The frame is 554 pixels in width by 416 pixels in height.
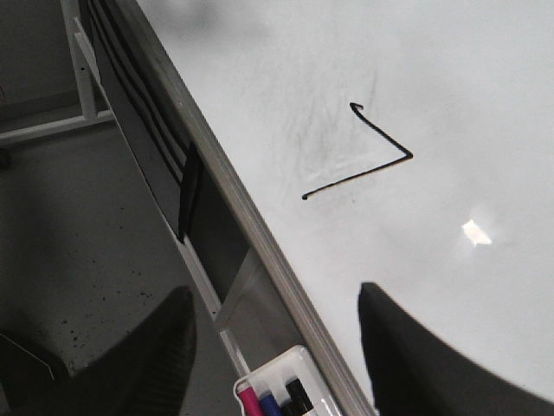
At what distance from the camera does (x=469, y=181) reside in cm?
26.0

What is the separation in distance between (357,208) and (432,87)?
9.2 centimetres

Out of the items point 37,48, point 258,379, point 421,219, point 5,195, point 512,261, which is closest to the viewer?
point 512,261

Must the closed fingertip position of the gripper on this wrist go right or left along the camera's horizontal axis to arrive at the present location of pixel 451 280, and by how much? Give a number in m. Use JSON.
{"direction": "right", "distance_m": 0.104}

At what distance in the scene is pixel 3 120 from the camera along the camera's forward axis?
123.2 centimetres

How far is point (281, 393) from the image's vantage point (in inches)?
16.81

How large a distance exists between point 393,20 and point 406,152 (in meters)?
0.091

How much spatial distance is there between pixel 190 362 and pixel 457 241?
0.679ft

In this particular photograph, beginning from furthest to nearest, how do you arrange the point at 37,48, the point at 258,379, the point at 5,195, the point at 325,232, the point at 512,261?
the point at 5,195, the point at 37,48, the point at 258,379, the point at 325,232, the point at 512,261

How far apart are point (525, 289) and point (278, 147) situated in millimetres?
190

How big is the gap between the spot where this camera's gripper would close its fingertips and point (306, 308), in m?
0.198

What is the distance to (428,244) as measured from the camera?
0.270 meters

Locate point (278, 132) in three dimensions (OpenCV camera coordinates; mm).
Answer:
(-2, -52, 332)

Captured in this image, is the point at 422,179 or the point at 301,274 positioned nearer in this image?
the point at 422,179

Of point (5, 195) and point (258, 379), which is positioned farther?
point (5, 195)

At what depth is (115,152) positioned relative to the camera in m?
1.299

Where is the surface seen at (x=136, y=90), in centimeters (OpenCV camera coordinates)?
(-20.4, -15.3, 60.1)

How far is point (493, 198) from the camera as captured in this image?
25.3 centimetres

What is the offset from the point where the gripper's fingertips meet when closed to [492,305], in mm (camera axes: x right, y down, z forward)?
(123, 30, 133)

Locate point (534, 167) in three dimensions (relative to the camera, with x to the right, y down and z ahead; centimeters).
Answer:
(14.4, -1.8, 24.3)

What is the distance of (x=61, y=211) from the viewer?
1.171 meters

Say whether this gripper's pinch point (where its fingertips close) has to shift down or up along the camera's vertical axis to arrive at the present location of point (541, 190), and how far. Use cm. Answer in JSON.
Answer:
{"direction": "up", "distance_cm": 3.7}

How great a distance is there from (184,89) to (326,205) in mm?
175

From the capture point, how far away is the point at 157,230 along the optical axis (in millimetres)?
1204

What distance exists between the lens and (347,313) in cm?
29.4

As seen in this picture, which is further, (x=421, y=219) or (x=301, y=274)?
(x=301, y=274)

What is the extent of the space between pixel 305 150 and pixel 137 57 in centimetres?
30.5
